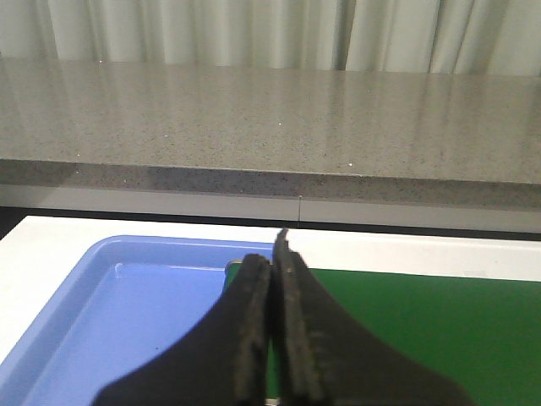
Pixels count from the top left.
the spot at (113, 65) or the spot at (68, 112) farther away: the spot at (113, 65)
which nearer the spot at (124, 392) vs the spot at (420, 289): the spot at (124, 392)
viewer distance to the spot at (95, 42): 114.9 cm
